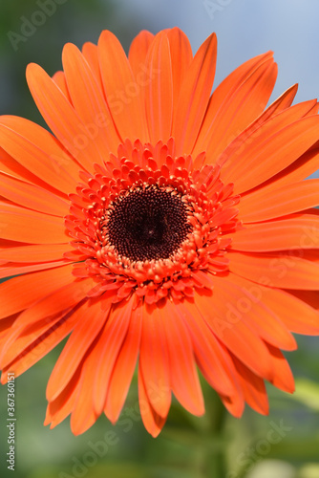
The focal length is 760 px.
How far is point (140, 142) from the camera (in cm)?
20.9
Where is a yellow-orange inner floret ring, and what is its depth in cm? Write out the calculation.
Position in the image: (162, 182)
Edges: (73, 245), (237, 199)
Apparent size = sqrt((237 - 73)^2 + (245 - 199)^2) = 170 px
Physical size: about 4.5 cm
Depth = focal length * physical size / apparent size = 760 * 4.5 / 170 = 20.1 cm
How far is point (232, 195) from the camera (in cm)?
19.5
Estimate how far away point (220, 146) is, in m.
0.199
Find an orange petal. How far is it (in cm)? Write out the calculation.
Position in the image: (194, 97)
Edges: (179, 154), (212, 33)
Apparent size = sqrt((212 - 179)^2 + (154 - 33)^2) = 125 px
Physical size: about 3.3 cm
Depth = focal length * physical size / apparent size = 760 * 3.3 / 125 = 20.1 cm
